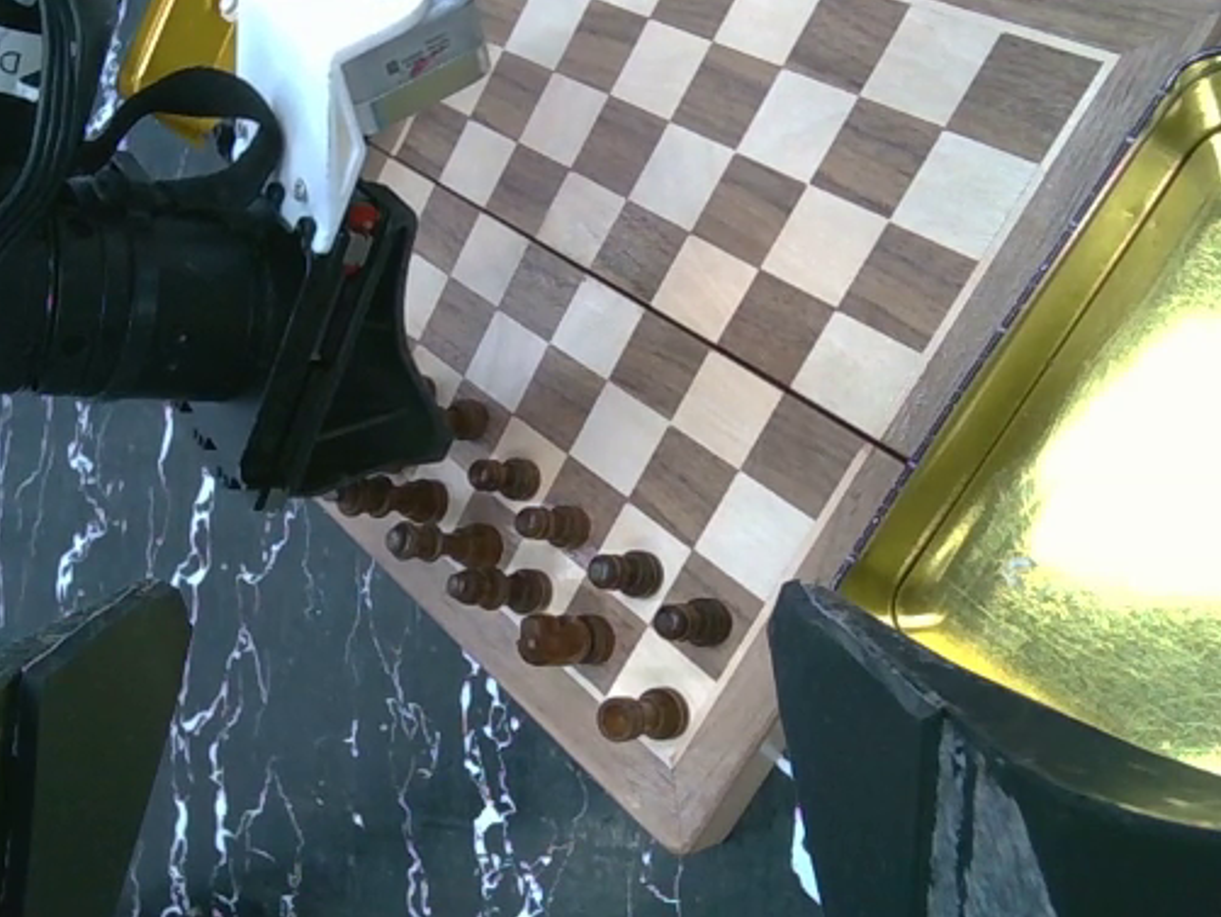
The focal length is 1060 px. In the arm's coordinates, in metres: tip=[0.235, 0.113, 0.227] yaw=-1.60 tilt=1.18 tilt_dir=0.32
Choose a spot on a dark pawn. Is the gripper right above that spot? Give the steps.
Dark pawn: at (694, 621)
Going straight down, the gripper lands at: (949, 635)
Offset right in the picture ≈ -0.063 m
Offset up in the picture ≈ 0.006 m
Picture right, in the arm's axes = (cos(yaw), sin(yaw)) = (cos(-1.60), sin(-1.60)) = (-0.029, -1.000)
Picture up, in the arm's axes = (-sin(yaw), cos(yaw)) = (1.000, -0.029)
Move = offset right × picture right + offset up × picture up = -0.063 × (-0.029, -1.000) + 0.006 × (1.000, -0.029) = (0.008, 0.063) m
New position = tip + move = (0.235, 0.113) + (0.008, 0.063) = (0.243, 0.176) m
Distance to move = √(0.008² + 0.063²) = 0.064 m
Lined up (within 0.02 m)? 0.064 ≥ 0.02, so no
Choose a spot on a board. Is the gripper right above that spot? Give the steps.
Board: at (750, 183)
Going straight down, the gripper lands at: (949, 635)
Offset right in the picture ≈ -0.043 m
Offset up in the picture ≈ 0.147 m
Picture right, in the arm's axes = (cos(yaw), sin(yaw)) = (cos(-1.60), sin(-1.60)) = (-0.029, -1.000)
Picture up, in the arm's axes = (-sin(yaw), cos(yaw)) = (1.000, -0.029)
Move = offset right × picture right + offset up × picture up = -0.043 × (-0.029, -1.000) + 0.147 × (1.000, -0.029) = (0.148, 0.039) m
New position = tip + move = (0.235, 0.113) + (0.148, 0.039) = (0.383, 0.152) m
Distance to move = √(0.148² + 0.039²) = 0.153 m
Lined up (within 0.02 m)? 0.153 ≥ 0.02, so no
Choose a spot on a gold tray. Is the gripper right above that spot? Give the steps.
Gold tray: at (1217, 536)
Going straight down, the gripper lands at: (949, 635)
Offset right in the picture ≈ 0.070 m
Offset up in the picture ≈ 0.023 m
Picture right, in the arm's axes = (cos(yaw), sin(yaw)) = (cos(-1.60), sin(-1.60)) = (-0.029, -1.000)
Picture up, in the arm's axes = (-sin(yaw), cos(yaw)) = (1.000, -0.029)
Move = offset right × picture right + offset up × picture up = 0.070 × (-0.029, -1.000) + 0.023 × (1.000, -0.029) = (0.021, -0.071) m
New position = tip + move = (0.235, 0.113) + (0.021, -0.071) = (0.256, 0.042) m
Distance to move = √(0.021² + (-0.071)²) = 0.074 m
Lined up (within 0.02 m)? 0.074 ≥ 0.02, so no
